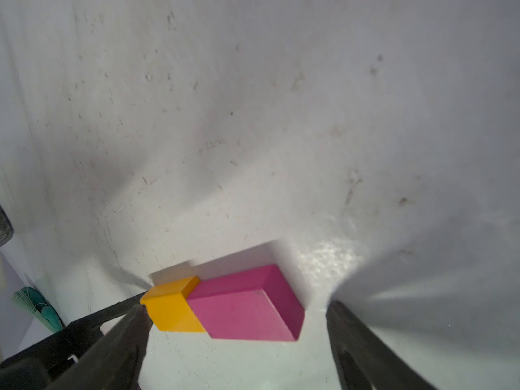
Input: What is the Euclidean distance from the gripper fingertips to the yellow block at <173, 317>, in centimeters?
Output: Something like 7.0 cm.
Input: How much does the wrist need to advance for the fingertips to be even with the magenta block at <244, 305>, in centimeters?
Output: 0.7 cm from the fingertips.
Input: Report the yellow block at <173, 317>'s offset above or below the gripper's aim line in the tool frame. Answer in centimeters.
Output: You'd move 4.7 cm down.
